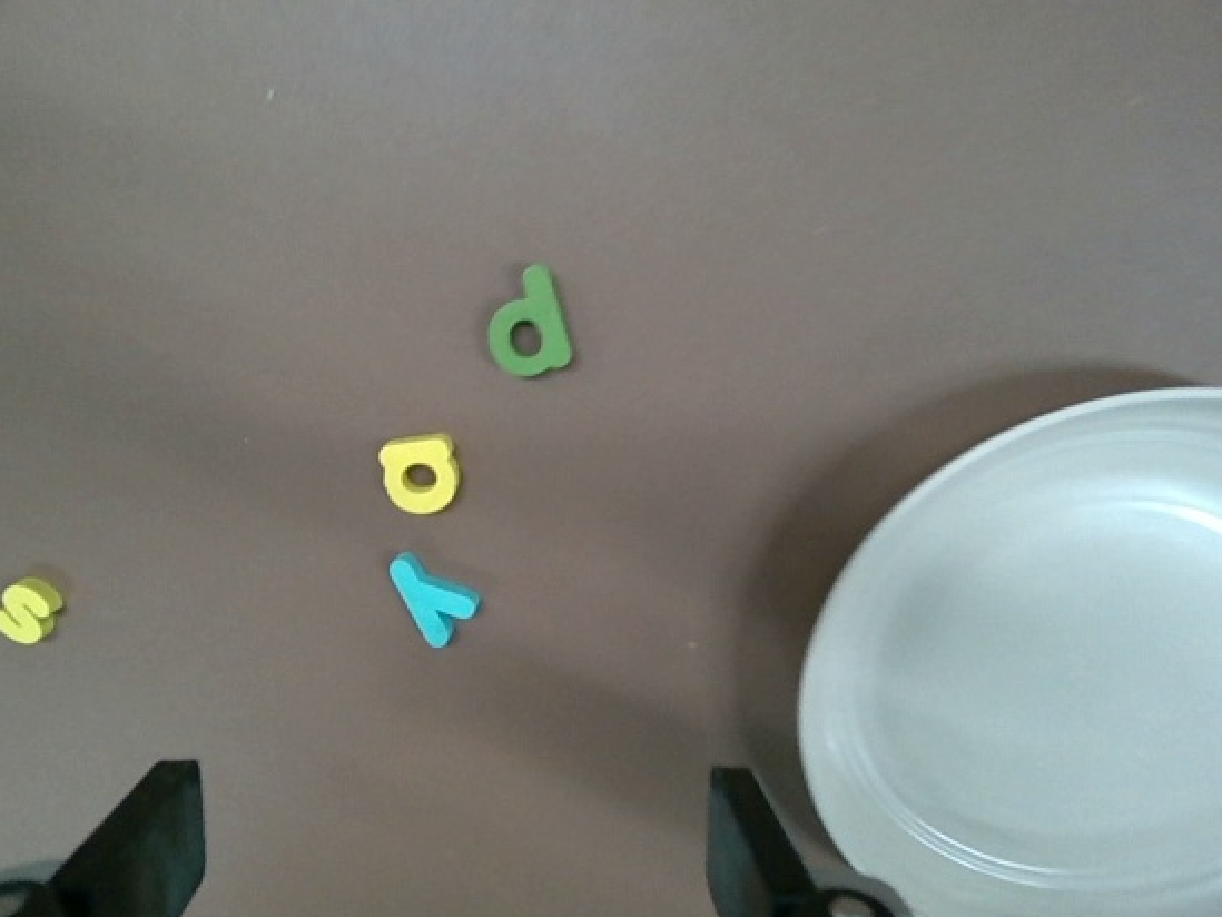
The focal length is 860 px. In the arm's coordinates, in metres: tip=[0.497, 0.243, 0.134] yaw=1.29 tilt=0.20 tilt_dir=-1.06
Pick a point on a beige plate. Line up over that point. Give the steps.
Beige plate: pixel (1049, 673)
Where the gripper would land: (540, 543)
Error right in the image ≈ 0.169 m
Error up in the image ≈ -0.037 m
Image right, in the arm's axes = (cos(yaw), sin(yaw)) = (cos(1.29), sin(1.29)) = (0.277, 0.961)
Image up, in the arm's axes = (-sin(yaw), cos(yaw)) = (-0.961, 0.277)
Move = error right × image right + error up × image up = 0.169 × (0.277, 0.961) + (-0.037) × (-0.961, 0.277) = (0.082, 0.152) m
New position = tip + move = (0.497, 0.243) + (0.082, 0.152) = (0.579, 0.395) m
Length of the move = √(0.082² + 0.152²) = 0.173 m
Already lined up (within 0.02 m)? 0.173 ≥ 0.02, so no
